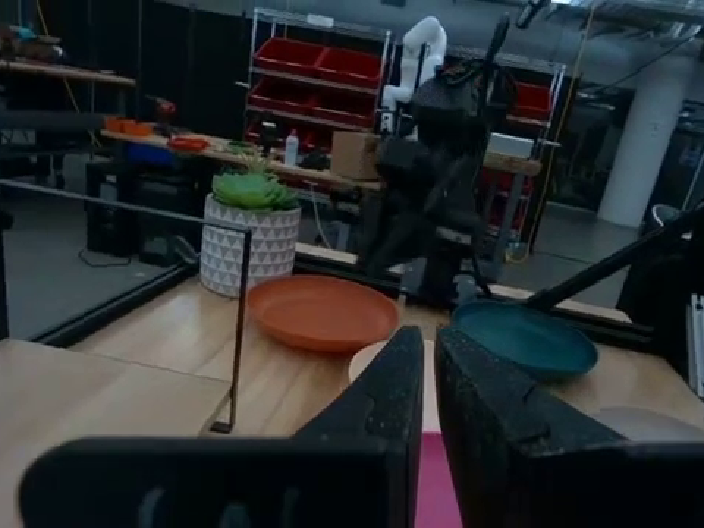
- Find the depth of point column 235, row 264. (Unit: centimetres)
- About 67.2 cm
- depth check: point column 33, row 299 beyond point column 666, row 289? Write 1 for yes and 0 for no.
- 1
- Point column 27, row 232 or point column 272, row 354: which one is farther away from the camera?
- Point column 27, row 232
